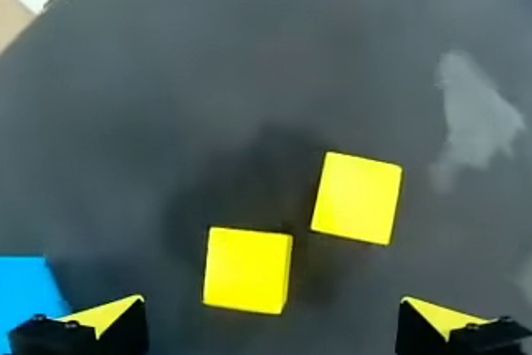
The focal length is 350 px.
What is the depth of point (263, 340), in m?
0.149
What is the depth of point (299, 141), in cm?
16.5
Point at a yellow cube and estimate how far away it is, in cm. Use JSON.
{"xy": [359, 189], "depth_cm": 12.7}
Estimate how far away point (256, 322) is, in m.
0.151
